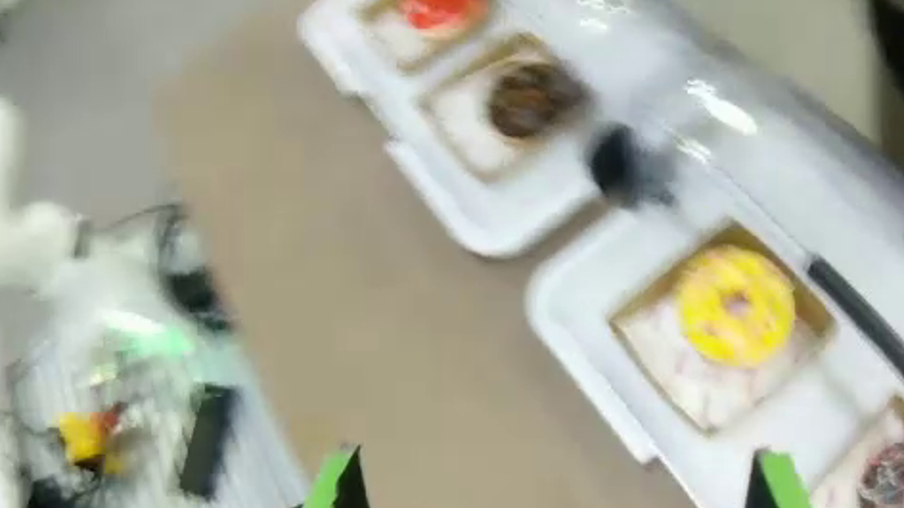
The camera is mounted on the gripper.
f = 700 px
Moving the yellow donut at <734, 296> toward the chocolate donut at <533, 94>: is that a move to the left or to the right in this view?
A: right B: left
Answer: B: left
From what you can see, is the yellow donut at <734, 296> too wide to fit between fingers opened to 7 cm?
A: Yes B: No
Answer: A: Yes
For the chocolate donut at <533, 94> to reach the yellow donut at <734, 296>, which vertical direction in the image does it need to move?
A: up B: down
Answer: B: down
